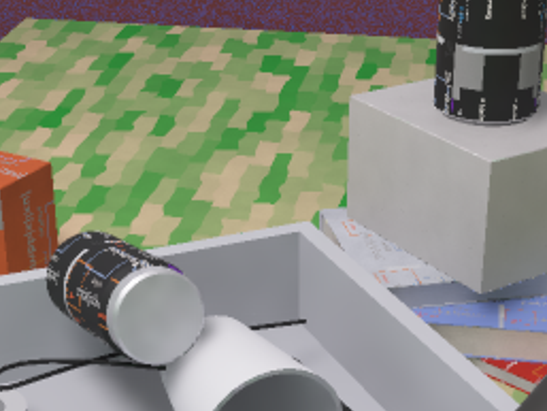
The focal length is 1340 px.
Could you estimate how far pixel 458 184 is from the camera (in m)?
0.898

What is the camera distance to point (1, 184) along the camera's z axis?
0.976 meters

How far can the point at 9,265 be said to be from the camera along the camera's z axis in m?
0.994

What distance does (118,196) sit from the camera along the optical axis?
3.935ft

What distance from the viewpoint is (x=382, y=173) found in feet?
3.184

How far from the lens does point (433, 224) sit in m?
0.931

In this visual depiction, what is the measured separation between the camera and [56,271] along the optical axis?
0.851 meters

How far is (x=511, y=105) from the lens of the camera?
0.917m

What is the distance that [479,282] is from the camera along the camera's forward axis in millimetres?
900
